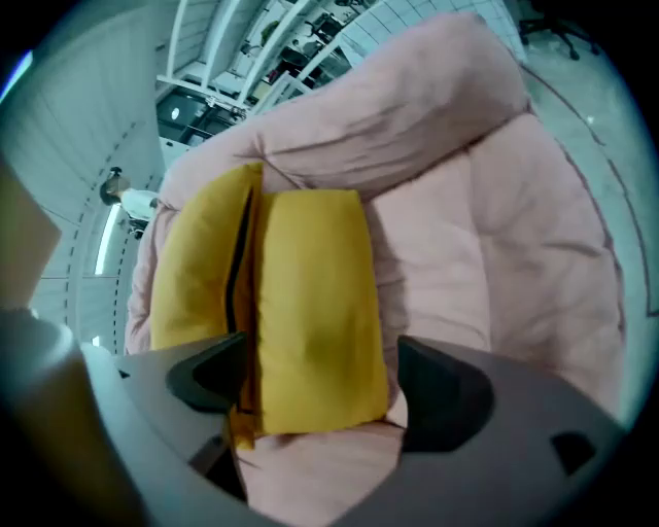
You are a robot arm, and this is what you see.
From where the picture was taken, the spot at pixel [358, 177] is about 8.8 inches away.
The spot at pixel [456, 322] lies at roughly 6.3 inches from the camera.
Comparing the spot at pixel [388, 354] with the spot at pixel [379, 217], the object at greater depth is the spot at pixel [379, 217].
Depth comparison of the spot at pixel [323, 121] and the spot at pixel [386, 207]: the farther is the spot at pixel [386, 207].
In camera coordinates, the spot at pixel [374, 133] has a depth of 6.3 inches.
